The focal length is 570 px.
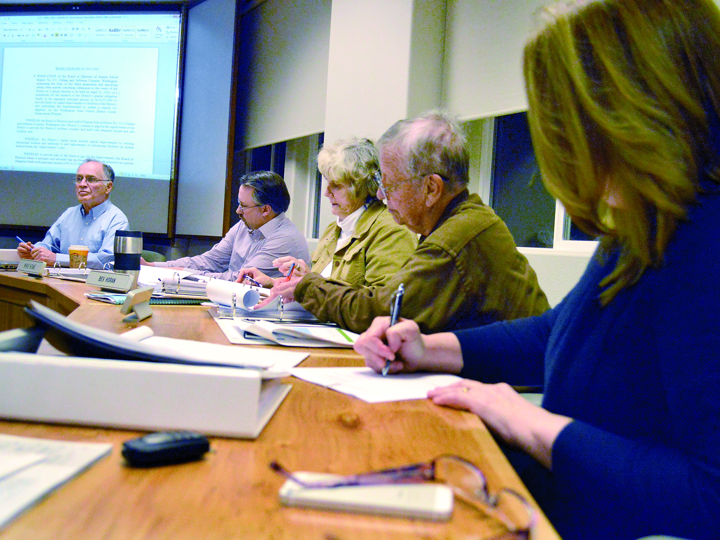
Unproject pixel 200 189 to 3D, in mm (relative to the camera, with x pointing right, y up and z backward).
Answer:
(-1318, 659, -4722)

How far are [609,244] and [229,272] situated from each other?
102 inches

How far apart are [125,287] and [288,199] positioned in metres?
1.76

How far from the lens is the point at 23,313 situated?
0.68 metres

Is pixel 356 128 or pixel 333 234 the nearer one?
pixel 333 234

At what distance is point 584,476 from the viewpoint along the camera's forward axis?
2.05 ft

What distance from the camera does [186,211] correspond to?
4.77m

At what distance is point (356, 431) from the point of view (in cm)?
67

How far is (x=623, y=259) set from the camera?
702mm

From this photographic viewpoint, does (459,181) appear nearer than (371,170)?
Yes

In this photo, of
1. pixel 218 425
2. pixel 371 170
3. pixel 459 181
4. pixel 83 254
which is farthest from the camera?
pixel 83 254

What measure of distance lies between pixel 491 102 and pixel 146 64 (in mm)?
3046

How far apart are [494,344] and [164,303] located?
1.19 metres

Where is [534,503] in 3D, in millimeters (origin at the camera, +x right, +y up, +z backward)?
(147, -197, -485)

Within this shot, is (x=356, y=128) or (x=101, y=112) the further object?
(x=101, y=112)

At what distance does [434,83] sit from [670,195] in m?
2.81

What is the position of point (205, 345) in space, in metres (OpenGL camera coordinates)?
(-0.28, -0.14, -1.04)

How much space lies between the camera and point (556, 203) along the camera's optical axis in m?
2.68

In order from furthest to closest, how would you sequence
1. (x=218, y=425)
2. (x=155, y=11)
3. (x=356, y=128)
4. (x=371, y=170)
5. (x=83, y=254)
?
(x=155, y=11) > (x=356, y=128) > (x=83, y=254) > (x=371, y=170) > (x=218, y=425)

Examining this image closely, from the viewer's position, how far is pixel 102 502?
0.44 metres

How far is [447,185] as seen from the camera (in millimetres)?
1579

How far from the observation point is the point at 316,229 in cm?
482

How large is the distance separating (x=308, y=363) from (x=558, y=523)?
1.60 ft
